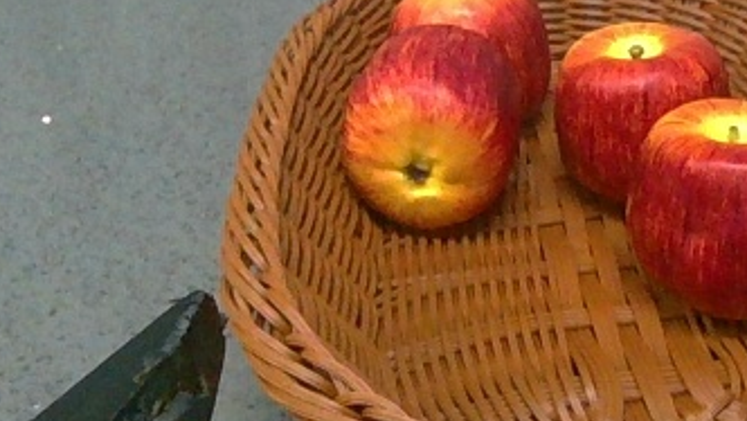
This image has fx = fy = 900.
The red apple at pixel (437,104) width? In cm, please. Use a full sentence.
A grasp on the red apple at pixel (437,104) requires a jaw opening of about 6.3 cm.
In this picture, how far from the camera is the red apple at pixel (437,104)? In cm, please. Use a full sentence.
The scene depth at the red apple at pixel (437,104) is 31.0 cm.
